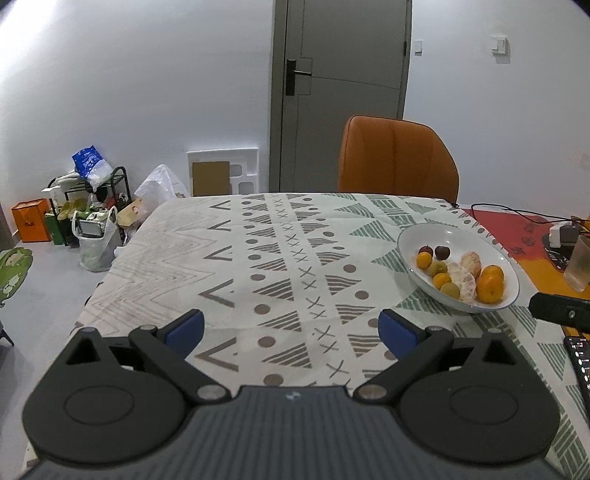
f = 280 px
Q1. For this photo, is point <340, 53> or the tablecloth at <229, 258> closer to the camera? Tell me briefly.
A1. The tablecloth at <229, 258>, I think.

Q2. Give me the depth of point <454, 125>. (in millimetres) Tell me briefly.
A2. It's roughly 1130 mm from the lens.

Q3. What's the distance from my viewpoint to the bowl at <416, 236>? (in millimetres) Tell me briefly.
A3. That's 405 mm.

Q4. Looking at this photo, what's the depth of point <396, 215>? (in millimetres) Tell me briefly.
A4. Depth: 509 mm.

